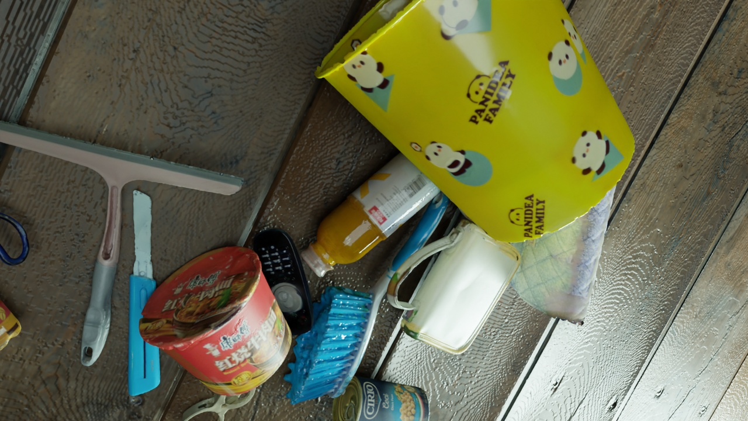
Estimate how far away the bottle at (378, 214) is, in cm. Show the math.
Endpoints: (309, 266), (421, 171)
Physical span ≈ 17.4 cm
Span in the image = √((421 − 309)² + (266 − 171)²) = 147 px
Focal length ≈ 540 px
Distance from the camera = focal length × physical span / span in the image = 540 × 17.4 / 147 = 63.9 cm
